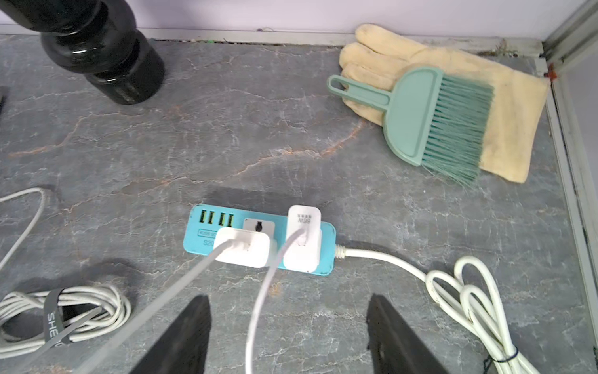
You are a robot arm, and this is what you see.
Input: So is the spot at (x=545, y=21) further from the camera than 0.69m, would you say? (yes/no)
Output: no
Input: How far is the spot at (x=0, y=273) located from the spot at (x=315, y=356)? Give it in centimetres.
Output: about 38.2cm
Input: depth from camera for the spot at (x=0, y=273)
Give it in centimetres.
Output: about 30.9cm
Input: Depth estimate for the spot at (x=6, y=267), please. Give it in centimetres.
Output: about 31.1cm
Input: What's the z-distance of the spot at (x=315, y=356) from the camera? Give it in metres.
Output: about 0.281m
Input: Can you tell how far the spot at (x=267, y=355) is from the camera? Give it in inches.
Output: about 11.1in
